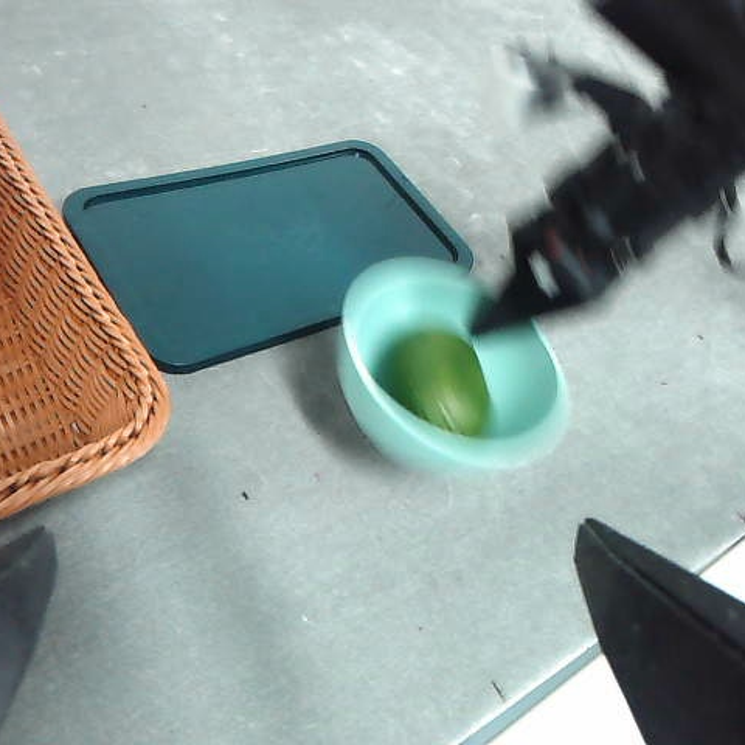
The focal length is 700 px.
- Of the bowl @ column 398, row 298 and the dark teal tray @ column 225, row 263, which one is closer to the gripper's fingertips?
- The bowl.
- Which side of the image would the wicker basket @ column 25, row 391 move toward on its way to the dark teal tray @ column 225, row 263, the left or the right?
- Right.
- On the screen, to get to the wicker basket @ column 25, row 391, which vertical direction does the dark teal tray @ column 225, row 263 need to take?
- Down.
